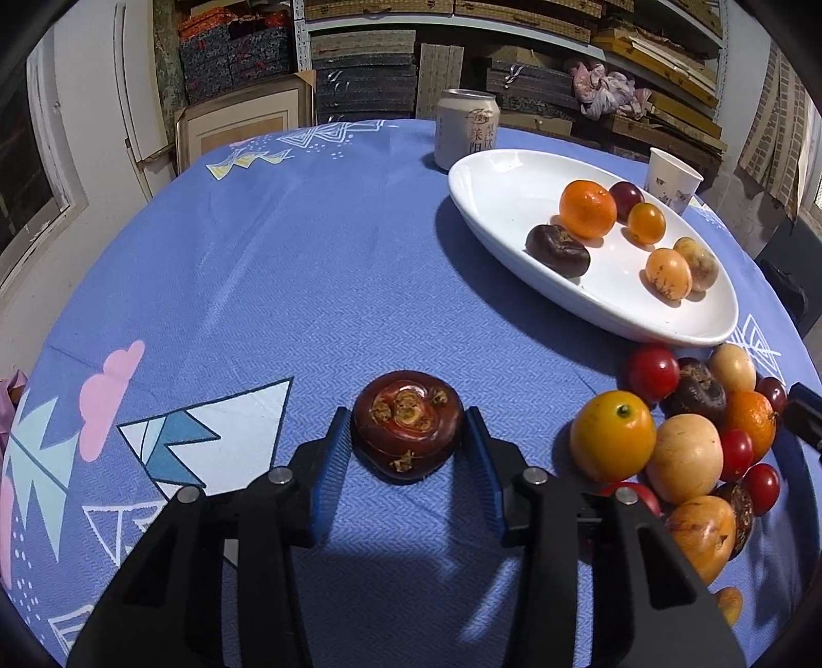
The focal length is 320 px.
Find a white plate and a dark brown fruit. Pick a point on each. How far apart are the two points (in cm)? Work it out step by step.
White plate: pixel (506, 191), depth ≈ 24.2 cm
Dark brown fruit: pixel (406, 423), depth ≈ 10.8 cm
Gap in the image plane ≈ 17.8 cm
Depth gap = 24.2 − 10.8 = 13.4 cm
Distance = √(gap in the image plane² + depth gap²) = √(17.8² + 13.4²) = 22.3 cm
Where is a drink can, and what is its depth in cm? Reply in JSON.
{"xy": [466, 114], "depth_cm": 23.9}
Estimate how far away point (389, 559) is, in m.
0.09
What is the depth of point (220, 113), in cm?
84.8
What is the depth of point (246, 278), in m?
0.19
